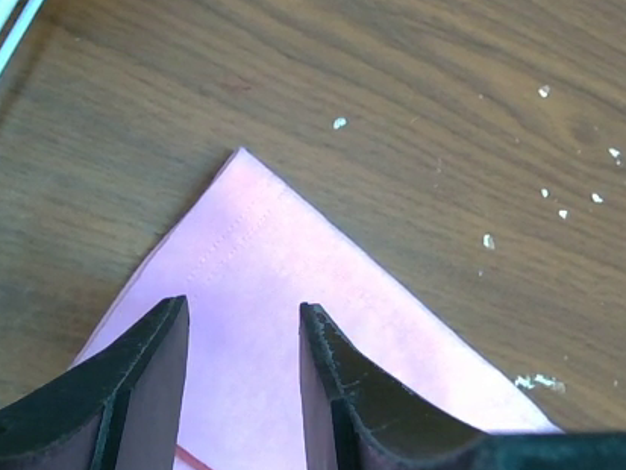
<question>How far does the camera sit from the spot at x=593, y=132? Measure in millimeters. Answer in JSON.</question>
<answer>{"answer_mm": 282}</answer>
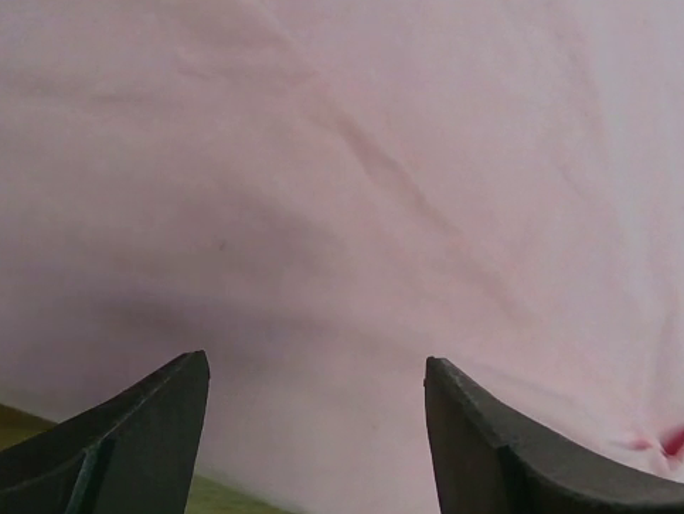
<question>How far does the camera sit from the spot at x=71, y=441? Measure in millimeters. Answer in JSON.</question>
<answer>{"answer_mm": 87}</answer>
